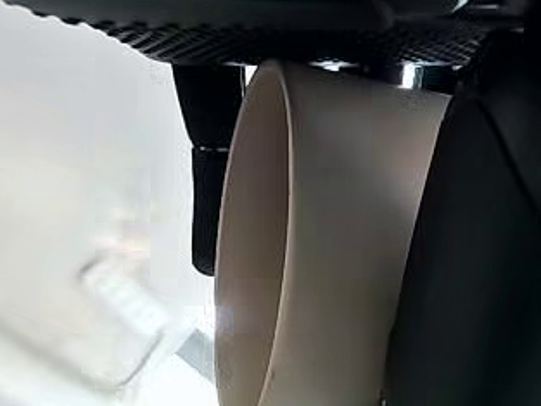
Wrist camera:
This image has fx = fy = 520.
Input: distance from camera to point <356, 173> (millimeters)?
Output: 88 millimeters.
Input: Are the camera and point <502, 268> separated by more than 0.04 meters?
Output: Yes.
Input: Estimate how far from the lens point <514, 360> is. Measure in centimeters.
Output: 6.1 centimeters.
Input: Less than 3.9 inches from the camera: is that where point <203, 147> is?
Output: No.
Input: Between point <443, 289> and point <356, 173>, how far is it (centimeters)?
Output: 2.8 centimeters.
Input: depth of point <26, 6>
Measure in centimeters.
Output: 6.4 centimeters.
